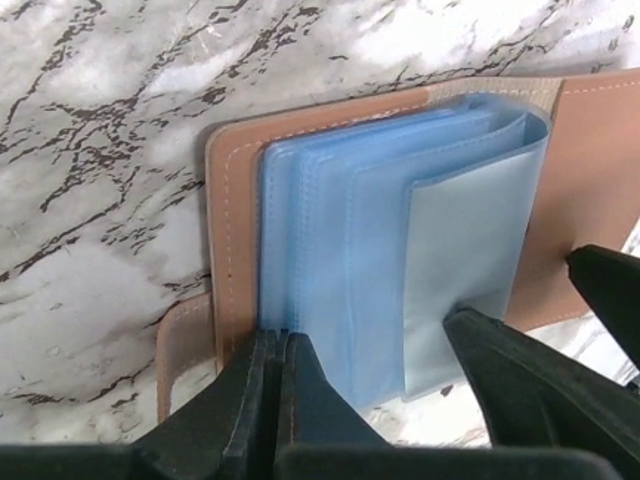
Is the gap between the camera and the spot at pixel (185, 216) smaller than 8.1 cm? no
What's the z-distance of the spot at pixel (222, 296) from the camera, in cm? 13.8 cm
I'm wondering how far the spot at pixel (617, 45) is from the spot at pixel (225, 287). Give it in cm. 14.6 cm
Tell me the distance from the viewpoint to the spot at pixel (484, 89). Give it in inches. 6.1 in
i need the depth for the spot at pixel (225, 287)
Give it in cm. 13.7 cm
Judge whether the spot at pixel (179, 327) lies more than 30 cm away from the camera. no
